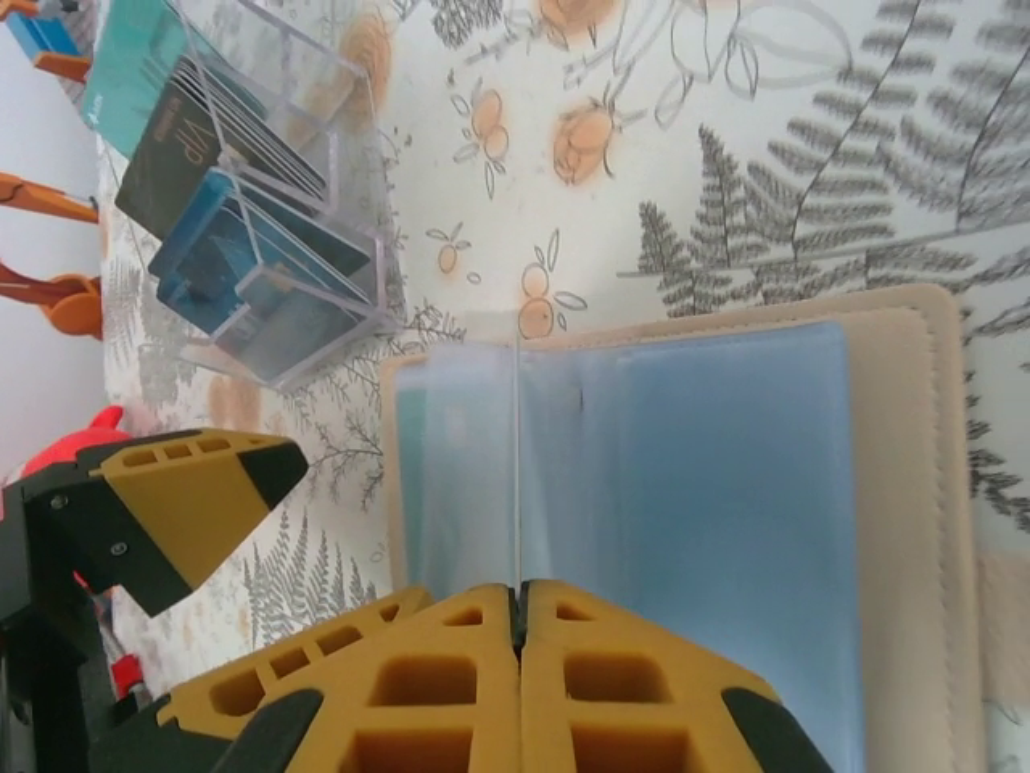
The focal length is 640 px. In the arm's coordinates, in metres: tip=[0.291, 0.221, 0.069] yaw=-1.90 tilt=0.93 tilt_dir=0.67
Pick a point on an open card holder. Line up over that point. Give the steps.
Open card holder: pixel (910, 483)
Where the gripper would land: (690, 558)
Offset right in the image ≈ 0.035 m
Offset up in the image ≈ 0.018 m
Image right, in the arm's axes = (cos(yaw), sin(yaw)) = (cos(-1.90), sin(-1.90)) = (-0.323, -0.946)
Image up, in the arm's axes = (-sin(yaw), cos(yaw)) = (0.946, -0.323)
Move = offset right × image right + offset up × image up = 0.035 × (-0.323, -0.946) + 0.018 × (0.946, -0.323) = (0.006, -0.039) m
New position = tip + move = (0.291, 0.221) + (0.006, -0.039) = (0.297, 0.182) m
Length of the move = √(0.006² + (-0.039)²) = 0.039 m
Already lined up (within 0.02 m)? 0.039 ≥ 0.02, so no
